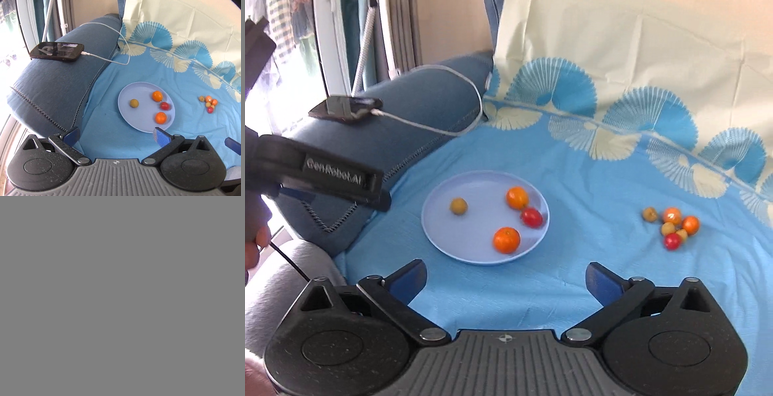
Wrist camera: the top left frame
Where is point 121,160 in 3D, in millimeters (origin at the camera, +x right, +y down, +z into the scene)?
(2, 36, 61)

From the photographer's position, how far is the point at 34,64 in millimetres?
213

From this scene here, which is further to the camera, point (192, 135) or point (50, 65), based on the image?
point (192, 135)

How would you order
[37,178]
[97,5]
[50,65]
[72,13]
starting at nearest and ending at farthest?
[37,178] → [50,65] → [97,5] → [72,13]

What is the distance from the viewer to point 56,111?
20.7 centimetres

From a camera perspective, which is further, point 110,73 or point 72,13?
point 72,13

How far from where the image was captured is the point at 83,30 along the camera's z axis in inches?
13.89

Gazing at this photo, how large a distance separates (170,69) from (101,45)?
339 millimetres

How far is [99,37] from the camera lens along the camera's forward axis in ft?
1.20

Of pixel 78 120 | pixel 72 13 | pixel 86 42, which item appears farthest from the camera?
pixel 72 13

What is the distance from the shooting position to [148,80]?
433mm

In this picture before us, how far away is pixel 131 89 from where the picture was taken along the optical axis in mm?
384

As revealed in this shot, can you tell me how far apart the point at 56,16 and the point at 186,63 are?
88.9 centimetres

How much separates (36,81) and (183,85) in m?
0.54

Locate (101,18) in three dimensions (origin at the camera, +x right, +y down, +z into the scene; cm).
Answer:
(-8.9, -45.0, 48.9)

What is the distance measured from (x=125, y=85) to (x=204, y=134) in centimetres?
34.7

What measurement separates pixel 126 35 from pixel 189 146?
1.986 feet

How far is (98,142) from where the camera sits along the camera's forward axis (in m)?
0.28

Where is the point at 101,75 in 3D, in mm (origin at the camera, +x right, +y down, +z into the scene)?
(-61, -97, 415)

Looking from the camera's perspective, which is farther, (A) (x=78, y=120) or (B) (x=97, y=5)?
(B) (x=97, y=5)

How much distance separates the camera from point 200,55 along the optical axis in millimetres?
494

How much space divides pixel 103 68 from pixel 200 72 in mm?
560

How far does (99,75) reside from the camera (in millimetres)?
413
